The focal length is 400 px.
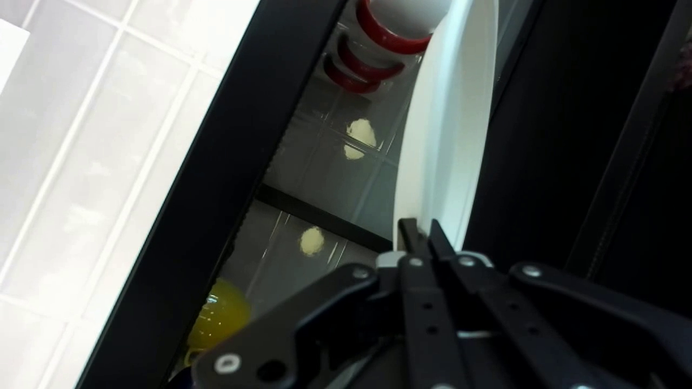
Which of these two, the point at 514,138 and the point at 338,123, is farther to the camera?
the point at 338,123

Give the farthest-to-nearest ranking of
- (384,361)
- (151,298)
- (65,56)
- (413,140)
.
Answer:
(65,56), (151,298), (413,140), (384,361)

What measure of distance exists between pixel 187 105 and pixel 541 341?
595 millimetres

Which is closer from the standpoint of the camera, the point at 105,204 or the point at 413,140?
the point at 413,140

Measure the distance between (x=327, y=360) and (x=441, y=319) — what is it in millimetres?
36

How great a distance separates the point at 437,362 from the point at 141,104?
60.7 cm

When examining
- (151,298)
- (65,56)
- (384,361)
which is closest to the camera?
(384,361)

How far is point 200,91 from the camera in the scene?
0.586 meters

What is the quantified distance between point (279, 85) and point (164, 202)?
0.110m

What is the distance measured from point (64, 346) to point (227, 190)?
0.489 m

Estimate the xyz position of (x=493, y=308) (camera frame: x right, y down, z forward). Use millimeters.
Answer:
(35, 27, 95)

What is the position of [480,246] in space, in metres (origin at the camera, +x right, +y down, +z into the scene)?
(0.174, 0.066, 0.526)

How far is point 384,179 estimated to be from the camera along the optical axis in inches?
25.48

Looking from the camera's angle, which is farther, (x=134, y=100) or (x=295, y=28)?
(x=134, y=100)

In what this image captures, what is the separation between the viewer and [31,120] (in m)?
0.537

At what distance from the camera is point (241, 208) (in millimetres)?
272

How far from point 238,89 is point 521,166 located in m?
0.390

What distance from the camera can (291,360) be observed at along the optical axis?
3.43 inches

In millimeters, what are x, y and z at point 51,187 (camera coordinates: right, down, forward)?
(-410, -13, 547)

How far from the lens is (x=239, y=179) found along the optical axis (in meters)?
0.270

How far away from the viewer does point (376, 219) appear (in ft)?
2.130

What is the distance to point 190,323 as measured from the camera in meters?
0.270

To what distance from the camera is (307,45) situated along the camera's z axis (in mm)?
277
